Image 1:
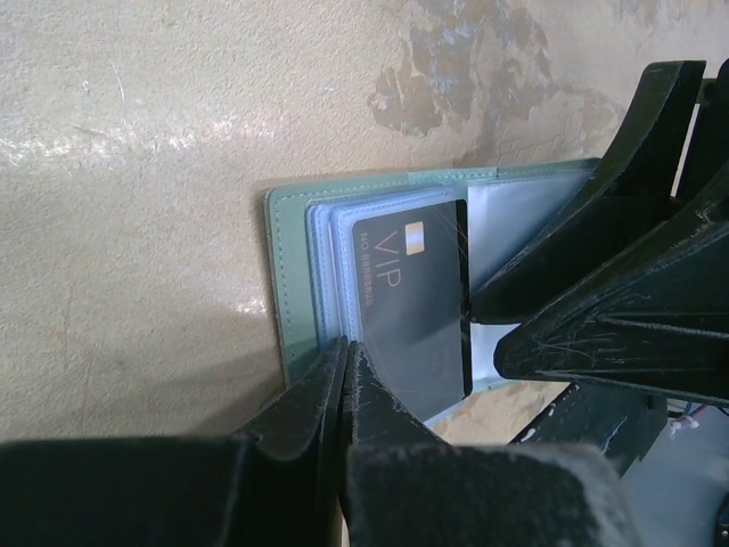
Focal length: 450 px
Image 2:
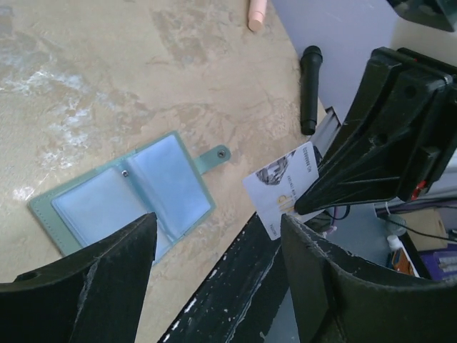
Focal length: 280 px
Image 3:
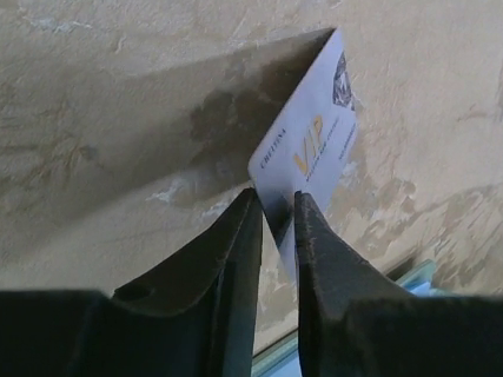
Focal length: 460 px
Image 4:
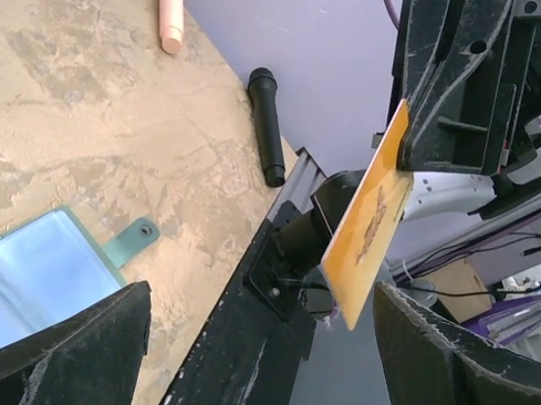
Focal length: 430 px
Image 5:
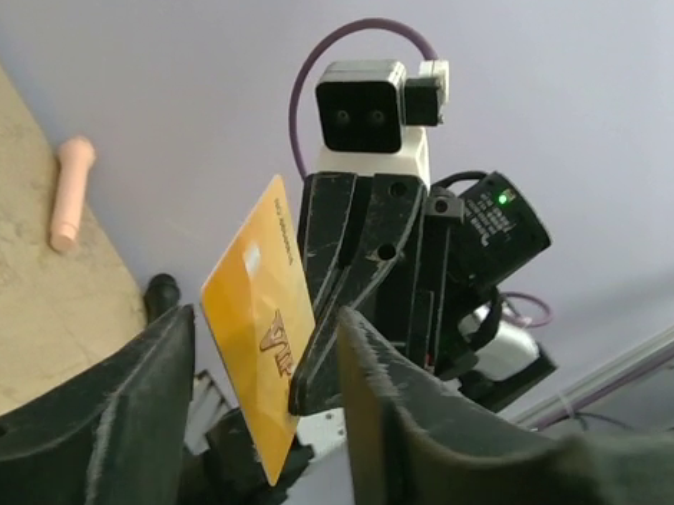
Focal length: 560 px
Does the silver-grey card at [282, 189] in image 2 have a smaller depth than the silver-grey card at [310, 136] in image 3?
No
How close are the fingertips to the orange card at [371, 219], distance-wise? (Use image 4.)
5.5 cm
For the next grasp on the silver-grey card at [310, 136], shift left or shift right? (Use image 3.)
Right
